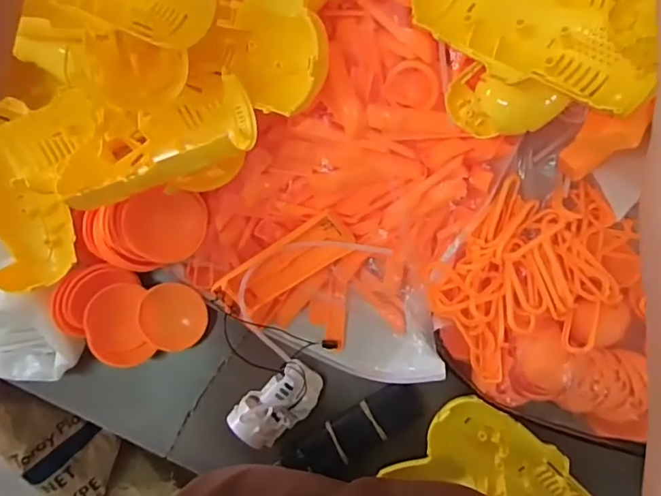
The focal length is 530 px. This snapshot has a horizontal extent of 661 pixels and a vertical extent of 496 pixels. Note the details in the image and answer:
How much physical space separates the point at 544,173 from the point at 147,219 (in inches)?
11.13

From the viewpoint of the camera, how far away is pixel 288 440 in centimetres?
40.8

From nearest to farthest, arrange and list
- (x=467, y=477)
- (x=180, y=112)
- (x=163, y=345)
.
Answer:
1. (x=180, y=112)
2. (x=467, y=477)
3. (x=163, y=345)

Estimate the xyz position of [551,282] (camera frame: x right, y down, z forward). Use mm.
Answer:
(150, 23, 361)

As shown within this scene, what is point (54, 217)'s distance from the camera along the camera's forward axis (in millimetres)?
409

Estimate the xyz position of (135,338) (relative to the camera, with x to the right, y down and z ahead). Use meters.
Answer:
(-0.156, 0.072, 0.423)

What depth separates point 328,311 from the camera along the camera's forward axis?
1.378ft

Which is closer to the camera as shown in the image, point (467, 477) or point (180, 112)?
point (180, 112)

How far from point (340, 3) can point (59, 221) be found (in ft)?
0.866

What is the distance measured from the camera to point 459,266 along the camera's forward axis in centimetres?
36.7

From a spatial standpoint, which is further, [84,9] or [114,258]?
[114,258]

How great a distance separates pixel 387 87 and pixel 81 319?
284mm

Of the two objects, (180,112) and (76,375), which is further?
(76,375)

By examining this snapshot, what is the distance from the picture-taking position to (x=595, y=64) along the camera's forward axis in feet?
0.899

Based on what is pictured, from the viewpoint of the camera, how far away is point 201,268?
42.5 cm

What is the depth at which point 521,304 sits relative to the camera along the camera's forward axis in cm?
36.3

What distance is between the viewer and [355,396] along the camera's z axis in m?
0.415

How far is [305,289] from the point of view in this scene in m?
0.416

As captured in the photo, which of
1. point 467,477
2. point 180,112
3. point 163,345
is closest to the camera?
point 180,112

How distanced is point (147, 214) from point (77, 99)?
4.17 inches

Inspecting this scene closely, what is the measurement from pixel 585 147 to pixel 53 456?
27.61 inches

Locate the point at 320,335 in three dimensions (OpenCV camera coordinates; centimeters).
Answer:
(-0.8, 6.9, 42.0)

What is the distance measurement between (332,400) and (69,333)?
21.2 cm
